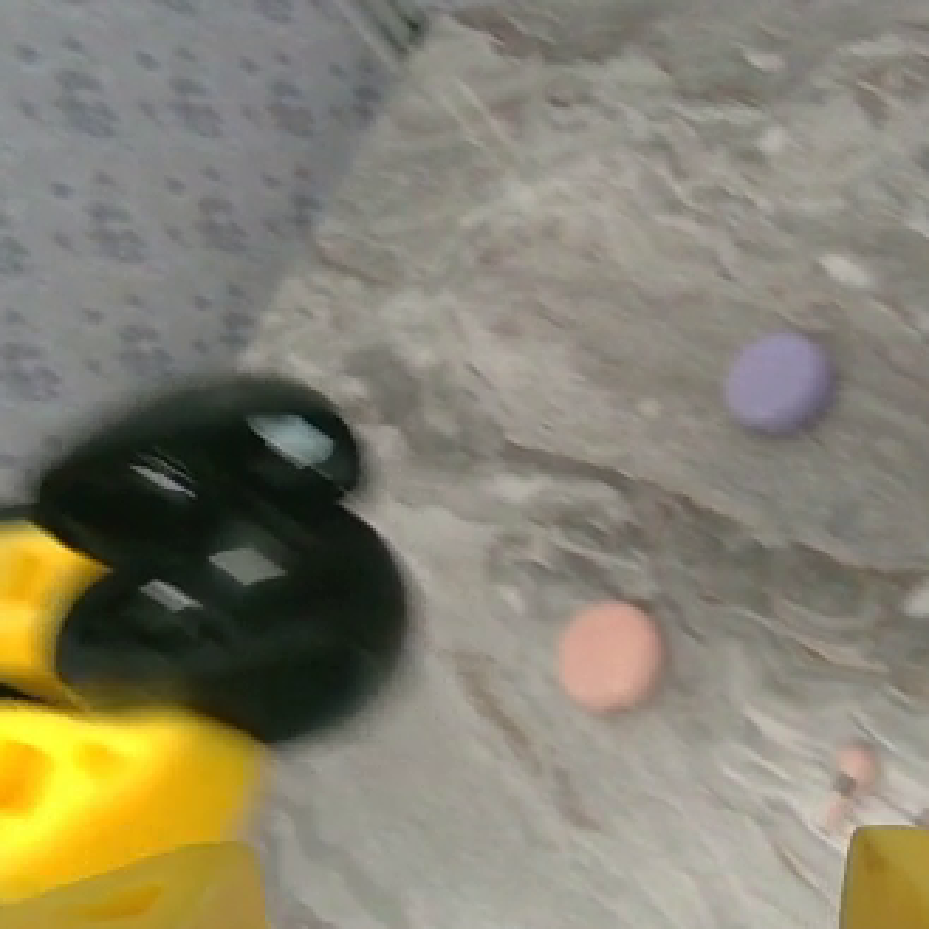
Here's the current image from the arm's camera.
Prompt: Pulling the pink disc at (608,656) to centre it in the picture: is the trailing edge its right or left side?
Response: right

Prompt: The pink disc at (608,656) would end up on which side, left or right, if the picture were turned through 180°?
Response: left

